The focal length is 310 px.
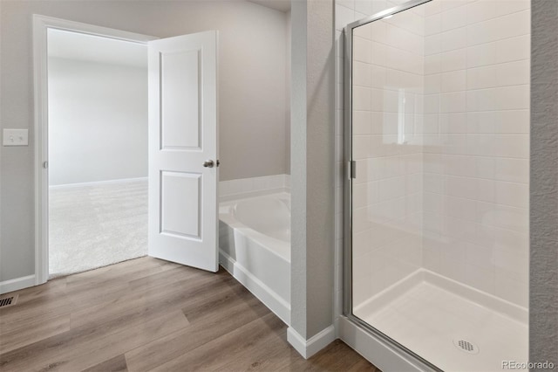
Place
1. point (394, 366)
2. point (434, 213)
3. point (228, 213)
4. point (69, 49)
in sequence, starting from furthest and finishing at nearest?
point (69, 49) > point (228, 213) > point (434, 213) > point (394, 366)

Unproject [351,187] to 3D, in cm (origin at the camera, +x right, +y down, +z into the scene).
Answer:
(40, 1, 170)

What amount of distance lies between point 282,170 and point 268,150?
30cm

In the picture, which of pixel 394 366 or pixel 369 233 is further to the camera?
pixel 369 233

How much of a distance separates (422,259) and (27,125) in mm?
3010

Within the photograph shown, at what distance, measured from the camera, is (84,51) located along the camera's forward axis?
19.9 feet

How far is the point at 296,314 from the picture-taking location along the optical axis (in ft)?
5.51

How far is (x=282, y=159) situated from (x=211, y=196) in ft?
4.22

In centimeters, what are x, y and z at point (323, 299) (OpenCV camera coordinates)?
(24, 61, 168)

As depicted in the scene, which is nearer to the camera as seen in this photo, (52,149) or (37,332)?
(37,332)

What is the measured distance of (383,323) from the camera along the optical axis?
1.70 meters

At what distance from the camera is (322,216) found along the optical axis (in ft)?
5.39

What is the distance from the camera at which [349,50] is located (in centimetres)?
162

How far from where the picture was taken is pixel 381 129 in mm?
1875

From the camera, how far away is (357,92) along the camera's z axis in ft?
5.54

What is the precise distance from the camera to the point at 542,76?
662mm

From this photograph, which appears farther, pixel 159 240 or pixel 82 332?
pixel 159 240

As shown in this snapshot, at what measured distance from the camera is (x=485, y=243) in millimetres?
1936

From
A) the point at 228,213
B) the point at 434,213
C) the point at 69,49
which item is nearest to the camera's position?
the point at 434,213

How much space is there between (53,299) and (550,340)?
105 inches

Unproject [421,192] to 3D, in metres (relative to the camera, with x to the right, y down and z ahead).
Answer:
(0.99, 0.05, 2.16)

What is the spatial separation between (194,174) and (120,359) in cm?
147

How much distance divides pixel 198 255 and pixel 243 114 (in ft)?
5.02
